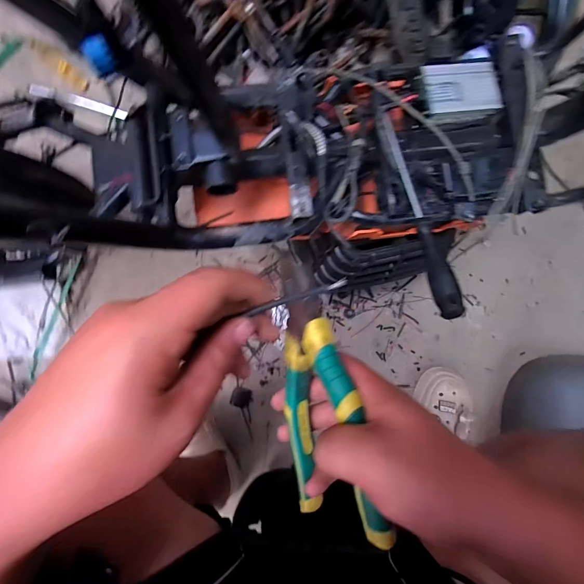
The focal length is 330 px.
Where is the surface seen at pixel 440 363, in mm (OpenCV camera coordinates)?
(331, 161, 731)

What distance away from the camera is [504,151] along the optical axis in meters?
0.435

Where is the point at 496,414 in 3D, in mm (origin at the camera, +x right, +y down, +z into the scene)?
(460, 275, 736)

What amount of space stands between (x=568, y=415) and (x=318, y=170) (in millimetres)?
674

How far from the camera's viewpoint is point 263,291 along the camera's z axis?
177mm

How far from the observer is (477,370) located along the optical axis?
0.740 meters

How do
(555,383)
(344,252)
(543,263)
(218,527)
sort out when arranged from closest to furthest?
(218,527) < (344,252) < (555,383) < (543,263)

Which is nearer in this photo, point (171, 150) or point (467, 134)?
point (171, 150)

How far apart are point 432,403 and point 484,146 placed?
479 mm

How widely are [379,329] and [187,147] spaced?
1.737 ft

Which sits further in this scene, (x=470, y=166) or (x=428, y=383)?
(x=428, y=383)

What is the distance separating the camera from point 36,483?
12.7 cm

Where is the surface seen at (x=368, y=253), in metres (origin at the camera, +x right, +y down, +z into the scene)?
(0.118, -0.059, 0.505)

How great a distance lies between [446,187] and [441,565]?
1.376ft

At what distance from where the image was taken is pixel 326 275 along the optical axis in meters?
0.578

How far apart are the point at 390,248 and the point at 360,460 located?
37.6 centimetres

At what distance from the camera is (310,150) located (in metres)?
0.424

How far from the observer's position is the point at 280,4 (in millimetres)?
707

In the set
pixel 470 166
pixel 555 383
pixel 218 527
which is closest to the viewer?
pixel 218 527

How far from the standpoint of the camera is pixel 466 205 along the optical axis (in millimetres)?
413

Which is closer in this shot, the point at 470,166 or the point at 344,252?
the point at 470,166

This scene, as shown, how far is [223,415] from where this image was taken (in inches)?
28.25

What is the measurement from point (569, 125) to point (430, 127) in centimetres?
17.2
